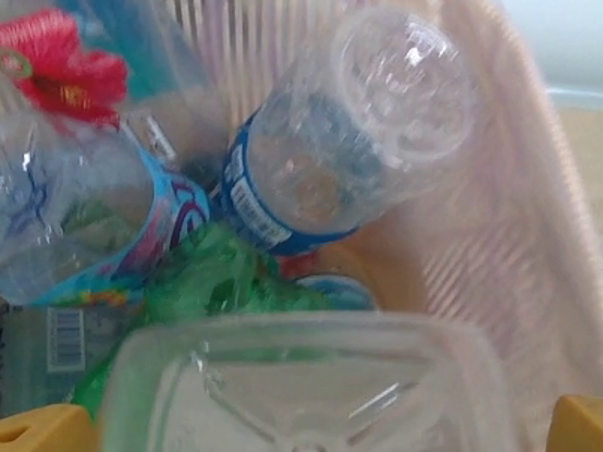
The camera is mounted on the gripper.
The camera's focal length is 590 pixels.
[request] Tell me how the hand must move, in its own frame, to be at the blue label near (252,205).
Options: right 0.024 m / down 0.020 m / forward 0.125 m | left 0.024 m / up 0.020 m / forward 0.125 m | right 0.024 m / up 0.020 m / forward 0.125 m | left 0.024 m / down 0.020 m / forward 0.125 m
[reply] left 0.024 m / down 0.020 m / forward 0.125 m
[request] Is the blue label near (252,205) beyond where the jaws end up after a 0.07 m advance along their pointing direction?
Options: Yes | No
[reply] Yes
